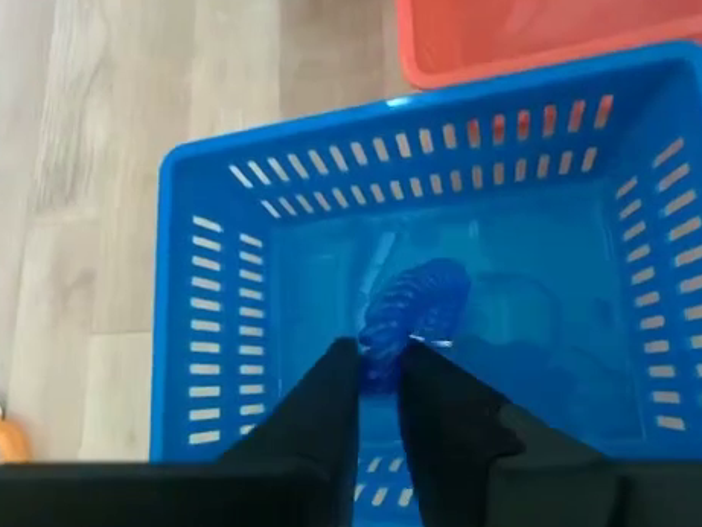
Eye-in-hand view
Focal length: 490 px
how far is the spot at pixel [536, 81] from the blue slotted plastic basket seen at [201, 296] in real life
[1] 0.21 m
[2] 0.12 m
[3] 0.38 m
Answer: 2
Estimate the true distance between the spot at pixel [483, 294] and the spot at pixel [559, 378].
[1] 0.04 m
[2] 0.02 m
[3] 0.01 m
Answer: 1
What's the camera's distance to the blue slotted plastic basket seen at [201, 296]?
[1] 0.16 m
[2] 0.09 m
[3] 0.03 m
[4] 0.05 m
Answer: 1
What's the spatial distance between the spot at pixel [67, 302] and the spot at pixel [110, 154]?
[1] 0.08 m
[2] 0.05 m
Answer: 1
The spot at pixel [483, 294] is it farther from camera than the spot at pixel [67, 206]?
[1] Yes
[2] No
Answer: 2
